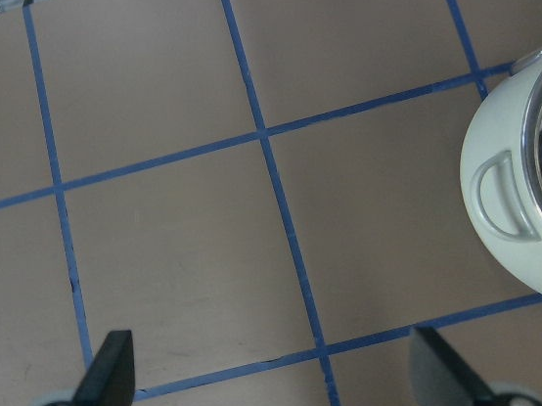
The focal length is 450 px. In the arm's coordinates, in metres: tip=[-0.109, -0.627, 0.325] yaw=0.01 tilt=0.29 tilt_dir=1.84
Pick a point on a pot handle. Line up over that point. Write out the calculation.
Pot handle: at (526, 234)
Spot straight below the gripper: (269, 283)
Gap right in the image ~ 0.201 m
Gap up in the image ~ 0.042 m
Image right, in the arm's axes = (cos(yaw), sin(yaw)) = (cos(0.01), sin(0.01)) = (1.000, 0.010)
Image up, in the arm's axes = (-sin(yaw), cos(yaw)) = (-0.010, 1.000)
Move = gap right * image right + gap up * image up = 0.201 * (1.000, 0.010) + 0.042 * (-0.010, 1.000) = (0.201, 0.044) m
New position = tip + move = (-0.109, -0.627) + (0.201, 0.044) = (0.092, -0.583) m
Length of the move = sqrt(0.201**2 + 0.044**2) = 0.206 m
Lined up already (within 0.02 m)? 0.206 >= 0.02, so no
